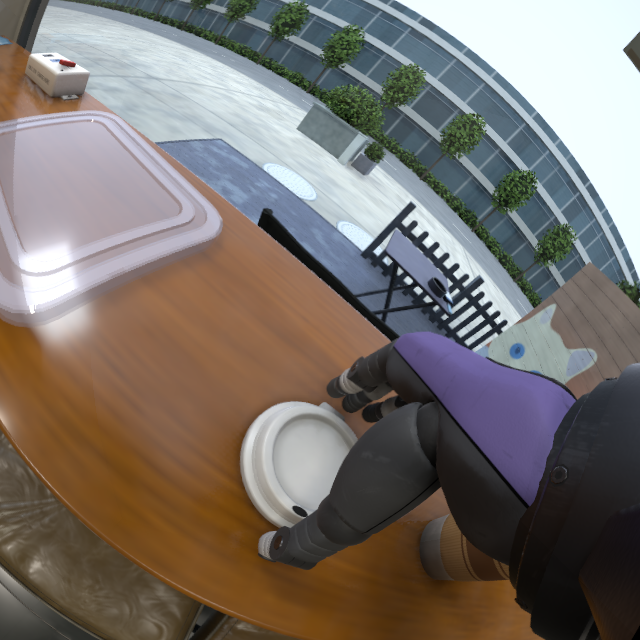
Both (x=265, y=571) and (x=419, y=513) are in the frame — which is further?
(x=419, y=513)

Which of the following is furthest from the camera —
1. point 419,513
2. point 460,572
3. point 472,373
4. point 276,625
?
point 419,513

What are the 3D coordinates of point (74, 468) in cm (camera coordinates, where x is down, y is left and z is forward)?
(7.0, 11.6, 9.1)

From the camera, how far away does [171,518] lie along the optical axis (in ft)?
0.352

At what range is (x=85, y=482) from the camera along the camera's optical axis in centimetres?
9.1

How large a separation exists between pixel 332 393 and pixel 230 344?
77 millimetres

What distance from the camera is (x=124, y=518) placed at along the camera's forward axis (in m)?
0.093

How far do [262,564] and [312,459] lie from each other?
0.234 feet

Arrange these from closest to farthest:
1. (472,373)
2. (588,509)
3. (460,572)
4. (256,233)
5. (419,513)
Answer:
(588,509) → (472,373) → (460,572) → (419,513) → (256,233)

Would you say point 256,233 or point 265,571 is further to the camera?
point 256,233

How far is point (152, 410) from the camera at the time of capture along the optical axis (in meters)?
0.136

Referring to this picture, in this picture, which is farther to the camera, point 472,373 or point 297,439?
point 297,439

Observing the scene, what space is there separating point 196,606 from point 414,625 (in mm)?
316

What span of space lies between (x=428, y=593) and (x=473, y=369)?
0.708 ft

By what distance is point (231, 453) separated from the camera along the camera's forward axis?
0.490 ft

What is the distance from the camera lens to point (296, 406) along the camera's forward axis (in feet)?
0.582

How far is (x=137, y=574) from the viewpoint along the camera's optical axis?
22.3 centimetres

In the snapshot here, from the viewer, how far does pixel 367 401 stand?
0.191 m

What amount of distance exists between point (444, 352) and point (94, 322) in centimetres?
18.3

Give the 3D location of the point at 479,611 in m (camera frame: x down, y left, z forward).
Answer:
(0.278, -0.152, 0.149)

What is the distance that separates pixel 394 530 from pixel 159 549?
0.527ft

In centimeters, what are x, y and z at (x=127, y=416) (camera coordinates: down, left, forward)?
(5.1, 10.1, 12.5)

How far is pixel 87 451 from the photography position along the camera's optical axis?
0.101 m
